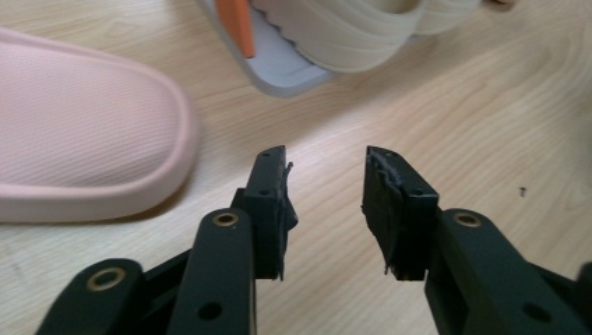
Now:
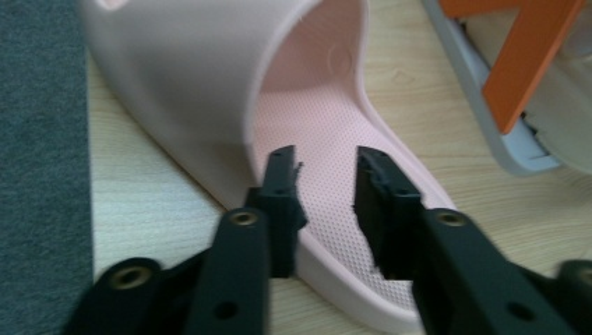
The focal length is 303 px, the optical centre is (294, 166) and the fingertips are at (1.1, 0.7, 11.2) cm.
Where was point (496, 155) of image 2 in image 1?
[254, 82]
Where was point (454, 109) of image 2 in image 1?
[197, 46]
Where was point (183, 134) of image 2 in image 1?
out of view
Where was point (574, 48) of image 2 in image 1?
out of view
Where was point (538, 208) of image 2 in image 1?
[311, 124]
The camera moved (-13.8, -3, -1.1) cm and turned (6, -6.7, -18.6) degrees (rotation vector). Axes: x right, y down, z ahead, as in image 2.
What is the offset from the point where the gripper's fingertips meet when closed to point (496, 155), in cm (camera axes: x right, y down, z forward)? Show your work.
Match in image 1: (254, 82)
Lens distortion: small
Corrected for the turn = (254, 82) rotated by (-6, 6.7, 18.6) degrees = (313, 113)
Parallax in x = 313 - 496 = -183 px
Pixels from centre = 313 - 294 = 19 px
Depth = (focal length × move right - pixels from centre × move ahead) / parallax = (303 × (-13.8) - 19 × (-1.1)) / (-183) = (-4181.4 - (-20.9)) / (-183) = -4160.5 / (-183) = 22.7 cm
Right of the camera ≈ 15.3 cm
Down from the camera ≈ -0.8 cm
Offset = (right, down, depth) - fingertips = (15.3, -0.8, 22.7) - (1.1, 0.7, 11.2) = (14.2, -1.5, 11.5) cm
Is that point where the fingertips would close? no
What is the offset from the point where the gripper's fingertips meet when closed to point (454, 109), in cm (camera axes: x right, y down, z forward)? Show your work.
Match in image 1: (197, 46)
Lens distortion: small
Corrected for the turn = (197, 46) rotated by (-6, 6.7, 18.6) degrees = (272, 66)
Parallax in x = 272 - 454 = -182 px
Pixels from centre = 272 - 294 = -22 px
Depth = (focal length × move right - pixels from centre × move ahead) / parallax = (303 × (-13.8) - (-22) × (-1.1)) / (-182) = (-4181.4 - 24.2) / (-182) = -4205.6 / (-182) = 23.1 cm
Right of the camera = (x - centre x) × depth / focal length = (454 - 294) × 23.1 / 303 = 12.2 cm
Down from the camera = (y - centre y) × depth / focal length = (109 - 166) × 23.1 / 303 = -4.3 cm
Offset = (right, down, depth) - fingertips = (12.2, -4.3, 23.1) - (1.1, 0.7, 11.2) = (11.1, -5.0, 11.9) cm
Is that point where the fingertips would close? no
